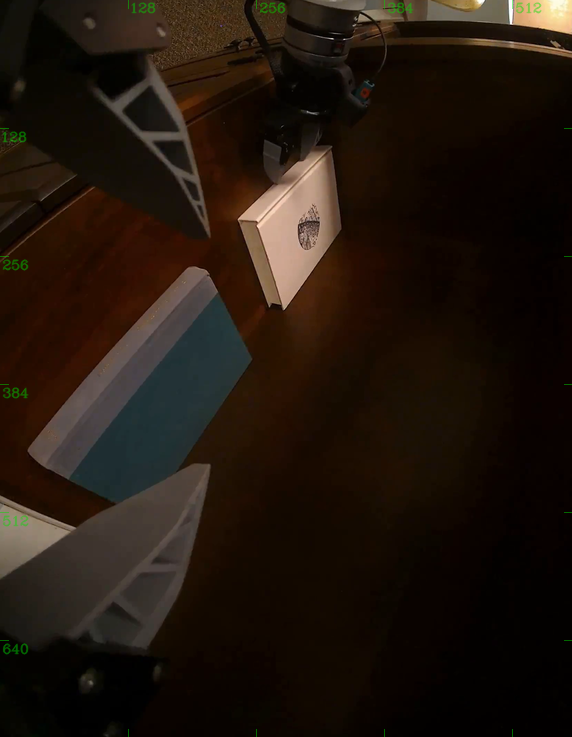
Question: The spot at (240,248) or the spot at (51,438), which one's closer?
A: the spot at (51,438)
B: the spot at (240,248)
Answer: A

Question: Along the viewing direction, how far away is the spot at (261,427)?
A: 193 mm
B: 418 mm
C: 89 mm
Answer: B

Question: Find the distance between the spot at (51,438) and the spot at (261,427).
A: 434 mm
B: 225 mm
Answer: B

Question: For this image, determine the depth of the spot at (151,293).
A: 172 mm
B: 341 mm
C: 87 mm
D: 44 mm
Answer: B

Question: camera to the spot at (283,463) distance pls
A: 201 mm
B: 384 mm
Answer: B

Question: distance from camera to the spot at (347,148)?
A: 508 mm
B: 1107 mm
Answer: A

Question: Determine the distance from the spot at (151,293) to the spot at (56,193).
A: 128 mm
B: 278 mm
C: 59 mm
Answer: A

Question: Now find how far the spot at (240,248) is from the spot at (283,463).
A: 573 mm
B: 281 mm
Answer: B

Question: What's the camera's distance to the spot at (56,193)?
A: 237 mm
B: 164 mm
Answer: A

